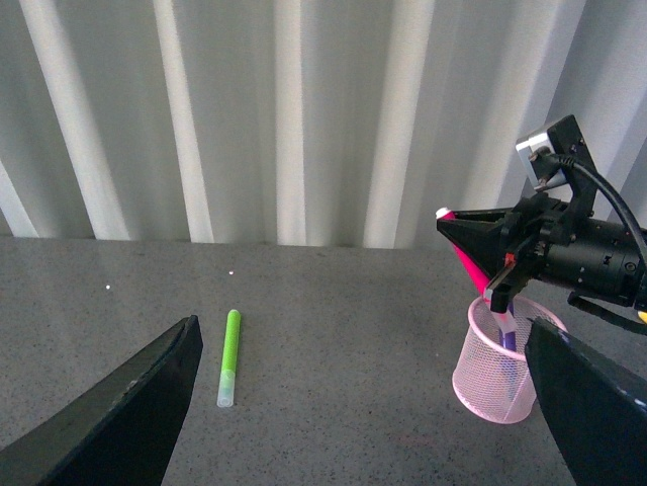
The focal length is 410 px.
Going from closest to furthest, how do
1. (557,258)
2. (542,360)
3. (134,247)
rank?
(542,360)
(557,258)
(134,247)

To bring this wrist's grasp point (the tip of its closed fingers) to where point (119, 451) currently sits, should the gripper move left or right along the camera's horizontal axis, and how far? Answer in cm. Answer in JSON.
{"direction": "left", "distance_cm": 4.3}

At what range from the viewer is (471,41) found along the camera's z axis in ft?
1.77

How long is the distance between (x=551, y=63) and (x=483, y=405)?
0.44 metres

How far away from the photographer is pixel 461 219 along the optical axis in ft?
1.10

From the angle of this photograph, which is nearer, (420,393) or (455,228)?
(455,228)

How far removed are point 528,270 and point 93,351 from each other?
0.45 metres

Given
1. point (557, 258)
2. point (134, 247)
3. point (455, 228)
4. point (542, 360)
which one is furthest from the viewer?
point (134, 247)

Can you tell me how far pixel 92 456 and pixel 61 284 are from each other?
1.965ft

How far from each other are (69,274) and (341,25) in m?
0.51

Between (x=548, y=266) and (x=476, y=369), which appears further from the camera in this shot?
(x=476, y=369)

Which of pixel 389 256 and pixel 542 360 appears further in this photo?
pixel 389 256

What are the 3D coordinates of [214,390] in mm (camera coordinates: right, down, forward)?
(-112, 145, 414)

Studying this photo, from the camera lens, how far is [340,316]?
1.720ft

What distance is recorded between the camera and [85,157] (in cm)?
57.5

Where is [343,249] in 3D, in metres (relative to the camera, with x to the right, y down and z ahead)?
(0.033, 0.001, 0.671)

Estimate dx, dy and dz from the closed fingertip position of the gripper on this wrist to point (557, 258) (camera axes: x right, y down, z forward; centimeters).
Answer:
(15.1, -1.5, 17.2)

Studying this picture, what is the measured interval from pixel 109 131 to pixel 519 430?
0.63m

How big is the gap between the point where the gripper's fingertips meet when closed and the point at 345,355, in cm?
37.7

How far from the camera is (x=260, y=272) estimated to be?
0.60 m

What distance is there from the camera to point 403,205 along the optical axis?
63.4cm

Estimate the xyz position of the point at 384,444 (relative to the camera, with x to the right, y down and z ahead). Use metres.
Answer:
(0.056, 0.181, 0.370)

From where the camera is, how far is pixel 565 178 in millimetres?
269

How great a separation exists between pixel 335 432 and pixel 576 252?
0.845ft

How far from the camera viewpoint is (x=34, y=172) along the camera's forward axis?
24.21 inches

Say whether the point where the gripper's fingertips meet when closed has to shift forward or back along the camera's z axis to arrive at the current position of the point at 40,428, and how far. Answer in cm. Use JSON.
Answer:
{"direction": "back", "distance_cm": 3.9}

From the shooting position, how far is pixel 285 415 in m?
0.39
